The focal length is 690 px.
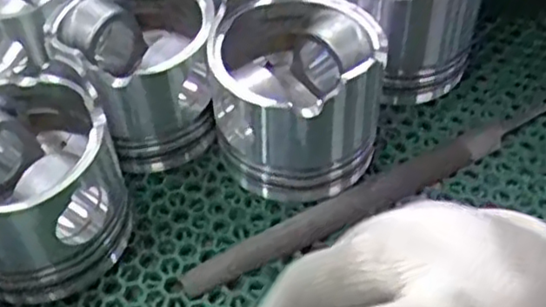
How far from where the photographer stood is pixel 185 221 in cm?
37.8

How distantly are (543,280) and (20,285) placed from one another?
0.267 m

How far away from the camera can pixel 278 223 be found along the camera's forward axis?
0.375m

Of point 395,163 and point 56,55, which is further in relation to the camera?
point 395,163

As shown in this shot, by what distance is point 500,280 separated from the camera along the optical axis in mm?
156

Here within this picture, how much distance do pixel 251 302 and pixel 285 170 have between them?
7.3 centimetres

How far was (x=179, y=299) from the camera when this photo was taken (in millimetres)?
348

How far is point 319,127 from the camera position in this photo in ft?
1.191

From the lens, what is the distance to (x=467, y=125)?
1.374 feet

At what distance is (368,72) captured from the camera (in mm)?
349

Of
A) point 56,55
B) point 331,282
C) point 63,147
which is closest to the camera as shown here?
point 331,282

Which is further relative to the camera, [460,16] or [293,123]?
[460,16]

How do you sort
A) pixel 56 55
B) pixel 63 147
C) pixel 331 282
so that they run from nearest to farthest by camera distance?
pixel 331 282 < pixel 56 55 < pixel 63 147

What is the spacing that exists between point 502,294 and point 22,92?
0.280 meters

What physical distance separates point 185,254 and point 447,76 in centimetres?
20.0

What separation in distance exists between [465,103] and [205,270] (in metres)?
0.194

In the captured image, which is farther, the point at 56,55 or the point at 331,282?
the point at 56,55

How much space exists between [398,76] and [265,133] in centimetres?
10.8

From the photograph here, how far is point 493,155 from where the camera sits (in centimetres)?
39.9

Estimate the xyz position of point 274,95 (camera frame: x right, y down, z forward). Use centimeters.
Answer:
(0.1, -2.9, 33.9)

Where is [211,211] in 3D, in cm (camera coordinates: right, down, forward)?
(-3.4, 3.2, 38.2)

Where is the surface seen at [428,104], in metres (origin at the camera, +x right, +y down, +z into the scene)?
(0.096, -0.030, 0.428)

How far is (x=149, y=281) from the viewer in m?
0.357
